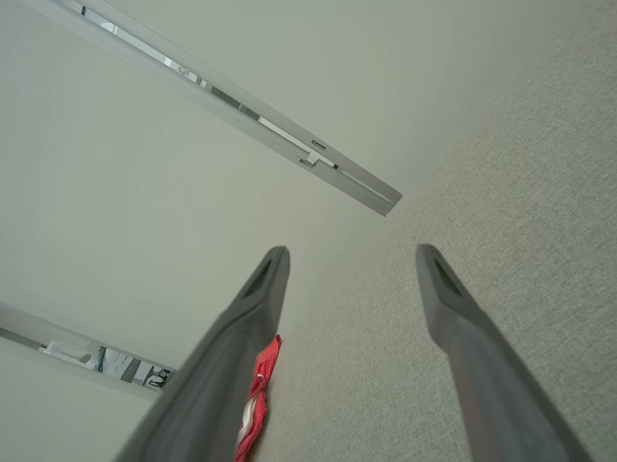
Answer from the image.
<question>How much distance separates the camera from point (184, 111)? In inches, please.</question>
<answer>Approx. 29.2 in</answer>
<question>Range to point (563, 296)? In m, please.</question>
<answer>Approx. 0.172 m</answer>
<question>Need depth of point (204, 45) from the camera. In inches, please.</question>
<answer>Approx. 26.1 in</answer>
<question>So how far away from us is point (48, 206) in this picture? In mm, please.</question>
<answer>Approx. 934 mm</answer>
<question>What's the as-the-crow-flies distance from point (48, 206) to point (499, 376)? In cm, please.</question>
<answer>Approx. 115.8 cm</answer>
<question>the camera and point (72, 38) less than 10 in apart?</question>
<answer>No</answer>
